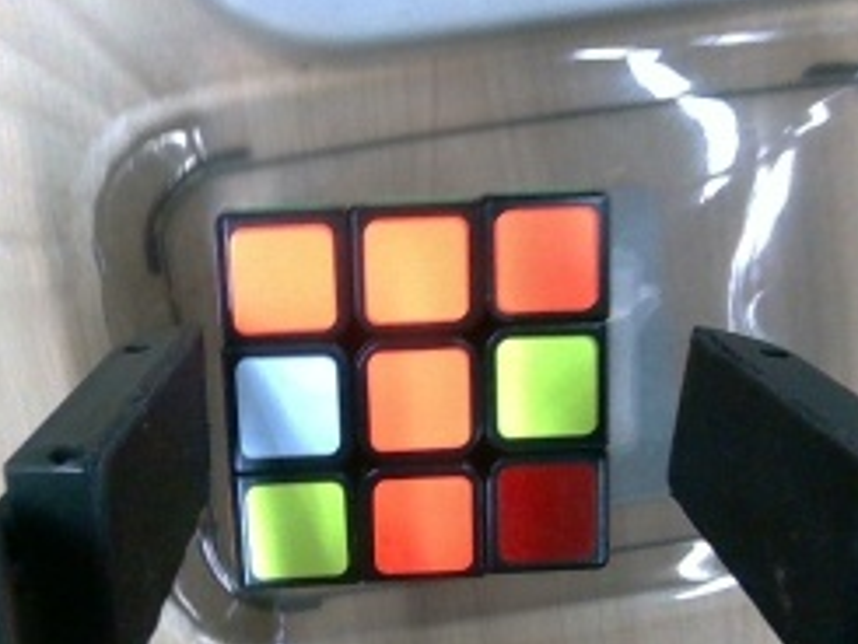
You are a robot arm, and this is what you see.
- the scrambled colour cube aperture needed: 56 millimetres.
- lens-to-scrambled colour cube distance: 114 millimetres.
